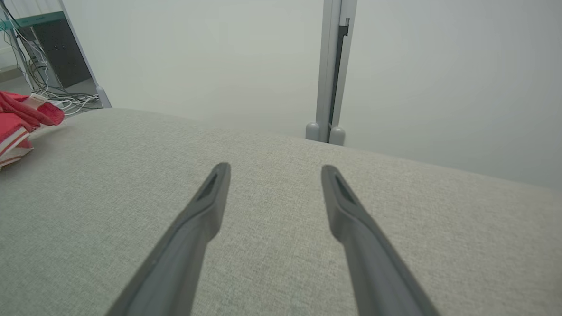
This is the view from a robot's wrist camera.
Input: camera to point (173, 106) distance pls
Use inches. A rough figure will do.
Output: 33in
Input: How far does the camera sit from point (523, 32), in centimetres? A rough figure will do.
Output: 37cm
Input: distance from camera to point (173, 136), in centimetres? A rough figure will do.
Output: 37cm
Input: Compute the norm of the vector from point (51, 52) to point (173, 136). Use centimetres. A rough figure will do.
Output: 205cm
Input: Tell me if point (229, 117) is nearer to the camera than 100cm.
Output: Yes
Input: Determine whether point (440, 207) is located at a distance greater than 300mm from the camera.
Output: No
